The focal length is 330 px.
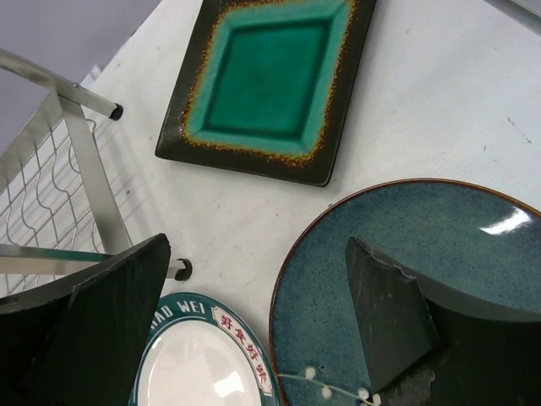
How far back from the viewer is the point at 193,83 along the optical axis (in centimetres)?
36.8

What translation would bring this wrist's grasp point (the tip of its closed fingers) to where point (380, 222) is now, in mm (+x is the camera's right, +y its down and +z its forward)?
(87, -6, 92)

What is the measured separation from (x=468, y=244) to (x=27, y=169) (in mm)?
639

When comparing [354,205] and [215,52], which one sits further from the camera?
[215,52]

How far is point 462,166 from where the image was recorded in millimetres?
238

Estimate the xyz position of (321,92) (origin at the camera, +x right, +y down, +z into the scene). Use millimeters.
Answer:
(45, -102, 293)

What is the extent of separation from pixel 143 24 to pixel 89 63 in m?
0.12

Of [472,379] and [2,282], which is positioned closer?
[472,379]

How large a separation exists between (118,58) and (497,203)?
1.694ft

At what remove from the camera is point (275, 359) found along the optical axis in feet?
0.82

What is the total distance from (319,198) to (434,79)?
0.13 m

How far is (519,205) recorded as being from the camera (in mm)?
197

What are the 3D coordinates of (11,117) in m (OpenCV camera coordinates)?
(-0.420, -0.146, 0.530)

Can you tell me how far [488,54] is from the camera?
0.24 m

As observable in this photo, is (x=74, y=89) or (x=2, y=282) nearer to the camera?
(x=74, y=89)

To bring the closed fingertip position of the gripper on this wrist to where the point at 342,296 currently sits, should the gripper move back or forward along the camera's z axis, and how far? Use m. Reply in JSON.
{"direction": "forward", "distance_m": 0.102}

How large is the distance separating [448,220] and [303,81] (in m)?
0.18

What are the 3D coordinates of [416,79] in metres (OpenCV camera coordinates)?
(0.118, -0.105, 0.267)

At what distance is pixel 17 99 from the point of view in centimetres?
51.3

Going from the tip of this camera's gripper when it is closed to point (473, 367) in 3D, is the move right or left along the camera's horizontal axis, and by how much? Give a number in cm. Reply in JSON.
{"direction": "right", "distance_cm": 4.2}

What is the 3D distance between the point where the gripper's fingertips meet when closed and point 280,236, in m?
0.15

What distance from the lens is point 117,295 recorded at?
0.328ft

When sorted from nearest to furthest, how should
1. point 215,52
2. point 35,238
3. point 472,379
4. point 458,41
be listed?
point 472,379 < point 458,41 < point 215,52 < point 35,238

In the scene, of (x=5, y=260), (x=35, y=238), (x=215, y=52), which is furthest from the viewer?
(x=35, y=238)

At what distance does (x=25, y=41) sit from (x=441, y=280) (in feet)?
1.94

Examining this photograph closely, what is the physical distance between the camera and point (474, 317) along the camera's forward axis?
0.06 metres

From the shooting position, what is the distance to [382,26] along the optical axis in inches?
11.45
